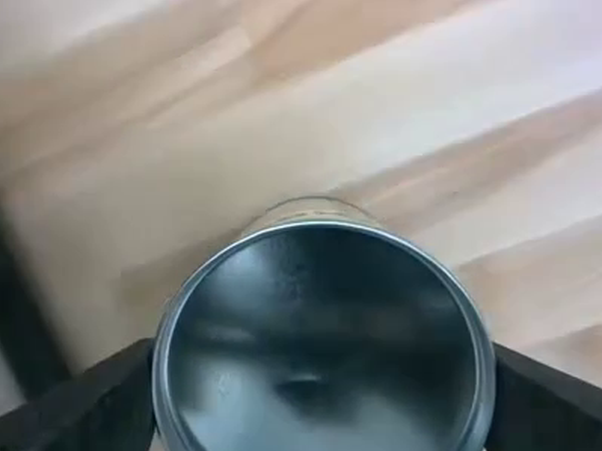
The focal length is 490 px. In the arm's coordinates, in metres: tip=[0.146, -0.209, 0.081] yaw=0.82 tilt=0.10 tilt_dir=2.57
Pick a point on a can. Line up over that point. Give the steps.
Can: at (322, 368)
Going straight down, the gripper lands at: (315, 359)
Gap right in the image ≈ 0.001 m
Gap up in the image ≈ 0.001 m
Image right, in the arm's axes = (cos(yaw), sin(yaw)) = (cos(0.82), sin(0.82)) = (0.682, 0.731)
Image up, in the arm's axes = (-sin(yaw), cos(yaw)) = (-0.731, 0.682)
Move = gap right × image right + gap up × image up = 0.001 × (0.682, 0.731) + 0.001 × (-0.731, 0.682) = (0.000, 0.001) m
Goal = tip + move = (0.146, -0.209) + (0.000, 0.001) = (0.146, -0.208) m
Distance to move = √(0.000² + 0.001²) = 0.001 m
Lined up to begin with (within 0.02 m)? 0.001 < 0.02, so yes
